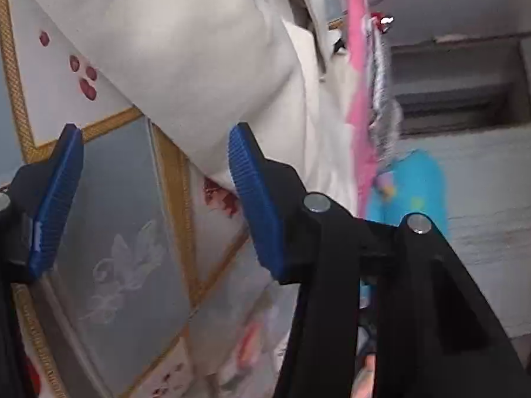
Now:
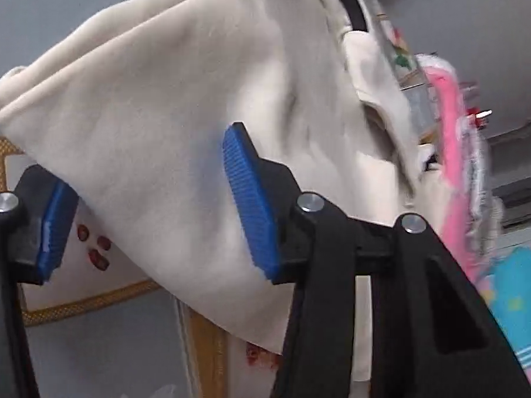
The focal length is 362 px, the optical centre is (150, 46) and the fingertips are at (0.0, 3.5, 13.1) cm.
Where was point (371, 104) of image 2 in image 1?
out of view
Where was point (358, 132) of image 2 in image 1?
[287, 0]
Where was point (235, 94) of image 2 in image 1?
out of view
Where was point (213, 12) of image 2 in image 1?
out of view
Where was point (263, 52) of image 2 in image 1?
out of view
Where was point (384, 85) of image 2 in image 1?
out of view
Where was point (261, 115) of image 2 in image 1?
out of view
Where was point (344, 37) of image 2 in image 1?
out of view
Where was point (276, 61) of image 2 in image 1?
out of view
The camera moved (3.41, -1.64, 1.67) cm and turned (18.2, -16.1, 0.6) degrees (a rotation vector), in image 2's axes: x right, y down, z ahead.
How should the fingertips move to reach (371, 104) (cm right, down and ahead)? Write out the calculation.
Same point in image 1: out of view, so can't triangulate
Estimated depth ≈ 22.4 cm
Right of the camera ≈ 16.0 cm
Down from the camera ≈ 4.2 cm
Offset = (right, down, depth) - fingertips = (16.0, 4.2, 22.4) - (0.0, 3.5, 13.1) = (16.0, 0.7, 9.3) cm
Would closing now pinch that exact spot? no
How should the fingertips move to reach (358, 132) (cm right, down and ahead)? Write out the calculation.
Same point in image 1: (287, 0)
Lens distortion: too large to triangulate
Estimated depth ≈ 21.3 cm
Right of the camera ≈ 14.2 cm
Down from the camera ≈ 5.9 cm
Offset = (right, down, depth) - fingertips = (14.2, 5.9, 21.3) - (0.0, 3.5, 13.1) = (14.2, 2.4, 8.2) cm
Would closing now pinch that exact spot? no
